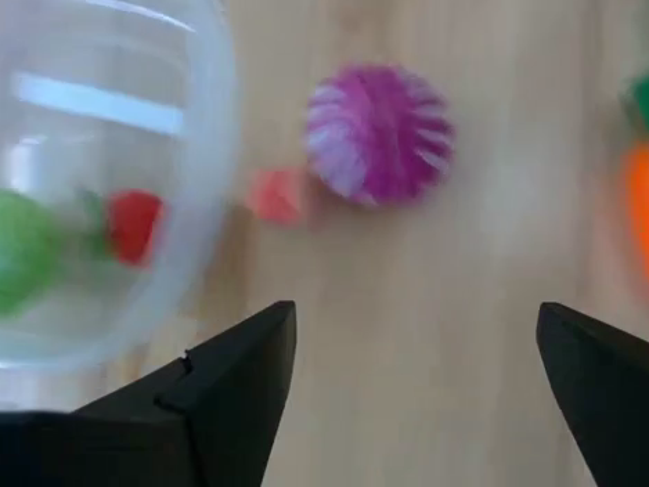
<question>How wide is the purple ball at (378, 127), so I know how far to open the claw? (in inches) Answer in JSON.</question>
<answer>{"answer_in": 2.1}</answer>
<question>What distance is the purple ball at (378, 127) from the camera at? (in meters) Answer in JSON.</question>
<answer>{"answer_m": 0.154}</answer>
